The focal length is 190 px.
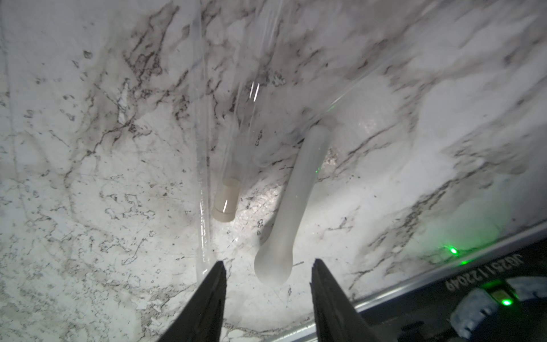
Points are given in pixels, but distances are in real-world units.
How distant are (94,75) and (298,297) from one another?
0.195 metres

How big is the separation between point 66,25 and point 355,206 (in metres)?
0.184

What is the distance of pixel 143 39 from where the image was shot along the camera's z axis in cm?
9.7

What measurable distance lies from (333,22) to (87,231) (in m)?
0.209

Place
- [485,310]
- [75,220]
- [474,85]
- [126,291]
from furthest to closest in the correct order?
[126,291]
[75,220]
[485,310]
[474,85]

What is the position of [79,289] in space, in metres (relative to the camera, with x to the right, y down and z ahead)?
(-0.167, 0.106, 0.172)

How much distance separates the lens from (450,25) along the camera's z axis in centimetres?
8.5

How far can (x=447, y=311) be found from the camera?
13.1cm

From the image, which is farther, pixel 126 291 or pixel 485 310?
pixel 126 291

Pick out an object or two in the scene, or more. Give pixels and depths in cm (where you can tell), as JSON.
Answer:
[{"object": "whitish stopper", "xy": [226, 201], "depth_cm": 12.5}, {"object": "thin clear rod", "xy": [204, 192]}]

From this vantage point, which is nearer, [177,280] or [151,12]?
[151,12]

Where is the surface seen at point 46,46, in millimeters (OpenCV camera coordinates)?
(-117, -59, 101)

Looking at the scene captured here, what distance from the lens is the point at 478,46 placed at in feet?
0.284

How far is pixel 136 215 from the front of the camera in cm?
13.6

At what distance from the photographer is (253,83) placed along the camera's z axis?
0.326 ft

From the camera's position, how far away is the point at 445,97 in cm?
9.5

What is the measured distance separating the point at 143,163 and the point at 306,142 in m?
0.102

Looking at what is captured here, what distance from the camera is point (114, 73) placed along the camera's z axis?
10.3cm
